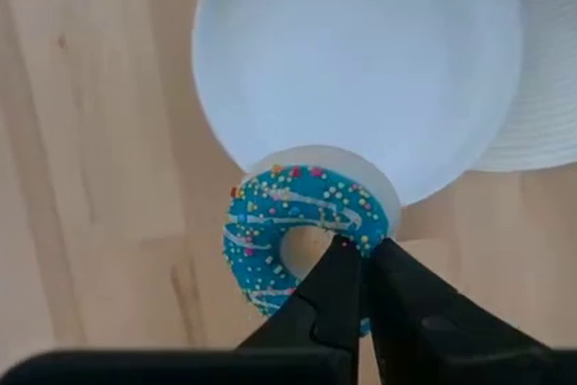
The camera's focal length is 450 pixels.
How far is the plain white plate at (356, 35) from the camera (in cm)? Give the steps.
Actual size ≈ 20.0 cm
Opposite edges: (194, 72), (519, 72)
Size in the image = 519 - 194 = 325 px
Distance from the camera = focal length · actual size / size in the image = 450 · 20.0 / 325 = 27.7 cm
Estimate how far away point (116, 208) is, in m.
0.322
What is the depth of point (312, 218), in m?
0.101
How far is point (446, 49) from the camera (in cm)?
28.2
